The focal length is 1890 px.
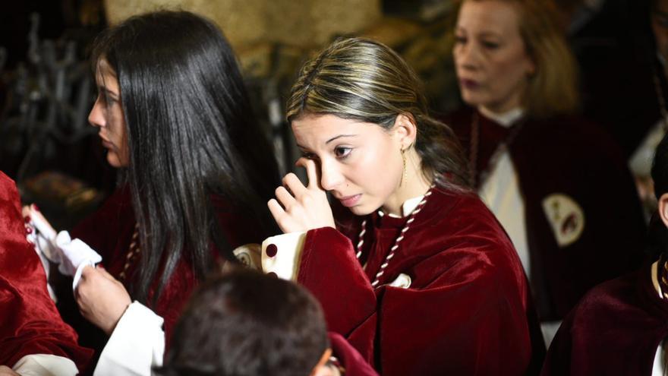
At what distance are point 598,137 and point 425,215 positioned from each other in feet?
6.89

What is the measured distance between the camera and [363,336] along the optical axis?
13.2 feet

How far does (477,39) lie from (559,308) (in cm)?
103

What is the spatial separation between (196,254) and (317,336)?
68.3 inches

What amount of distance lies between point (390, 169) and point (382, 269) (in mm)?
274

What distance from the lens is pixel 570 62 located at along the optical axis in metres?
6.51

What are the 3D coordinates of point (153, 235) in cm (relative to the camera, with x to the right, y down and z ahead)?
(-43, 11, 451)

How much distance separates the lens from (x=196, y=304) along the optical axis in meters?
2.71

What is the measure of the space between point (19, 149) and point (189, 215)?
289 cm

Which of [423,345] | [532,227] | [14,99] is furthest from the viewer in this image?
[14,99]

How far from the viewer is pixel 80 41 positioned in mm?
7496

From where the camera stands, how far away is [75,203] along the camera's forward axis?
6.55 metres

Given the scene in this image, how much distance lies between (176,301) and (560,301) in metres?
1.77

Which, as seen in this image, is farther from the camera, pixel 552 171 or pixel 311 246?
pixel 552 171

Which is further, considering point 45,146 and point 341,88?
point 45,146

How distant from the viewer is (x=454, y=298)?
3.94 m

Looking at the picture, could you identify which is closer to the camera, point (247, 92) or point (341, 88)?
point (341, 88)

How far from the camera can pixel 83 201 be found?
21.6 ft

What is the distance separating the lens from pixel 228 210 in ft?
15.1

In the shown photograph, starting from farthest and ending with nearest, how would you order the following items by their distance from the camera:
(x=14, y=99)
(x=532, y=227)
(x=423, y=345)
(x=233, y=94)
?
(x=14, y=99), (x=532, y=227), (x=233, y=94), (x=423, y=345)

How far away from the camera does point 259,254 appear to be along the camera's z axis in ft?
14.9

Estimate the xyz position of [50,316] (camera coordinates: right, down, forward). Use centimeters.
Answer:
(-64, 29, 425)

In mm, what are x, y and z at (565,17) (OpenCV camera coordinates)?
(956, -704, 7809)
